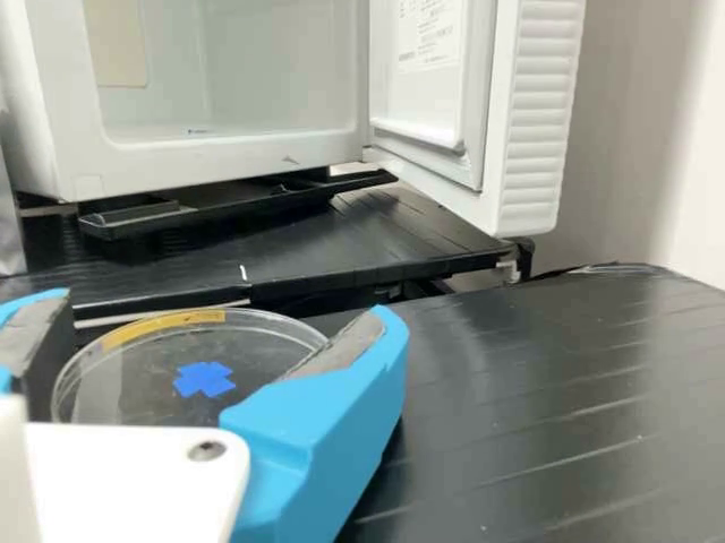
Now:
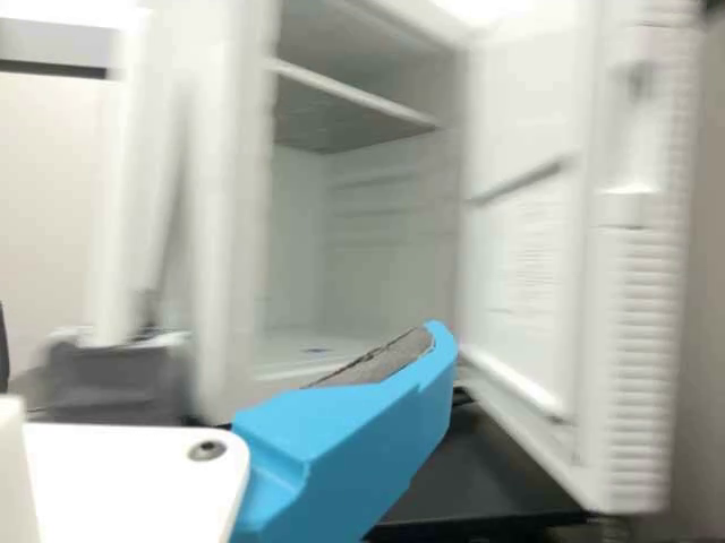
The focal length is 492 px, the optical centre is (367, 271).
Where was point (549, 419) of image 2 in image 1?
[450, 154]
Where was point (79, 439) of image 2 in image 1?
on the gripper
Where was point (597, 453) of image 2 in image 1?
[493, 171]
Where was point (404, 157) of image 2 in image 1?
out of view
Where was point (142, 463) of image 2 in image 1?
on the gripper
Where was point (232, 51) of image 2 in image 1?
out of view
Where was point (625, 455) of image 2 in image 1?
[523, 168]
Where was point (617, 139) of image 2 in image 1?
out of view
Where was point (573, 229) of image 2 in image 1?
out of view
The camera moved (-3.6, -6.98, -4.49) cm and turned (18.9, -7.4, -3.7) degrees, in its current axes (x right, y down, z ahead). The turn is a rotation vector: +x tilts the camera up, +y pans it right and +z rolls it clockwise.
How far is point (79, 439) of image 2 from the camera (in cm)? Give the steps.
Same point in image 1: it moves with the camera, so can't triangulate
Depth ≈ 6.7 cm
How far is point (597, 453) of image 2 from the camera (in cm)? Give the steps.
Same point in image 1: (493, 171)
Lens distortion: small
With the camera's turn undone = (493, 171) rotated by (-18.9, 7.4, 3.7) degrees = (563, 345)
Disparity in y = 345 - 453 = -108 px
Pixels from centre = 345 - 271 = 74 px
Depth = (focal length × move down - pixels from centre × move ahead) / disparity = (492 × (-6.98) - 74 × (-4.49)) / (-108) = (-3434.16 - (-332.26)) / (-108) = -3101.9 / (-108) = 28.7 cm
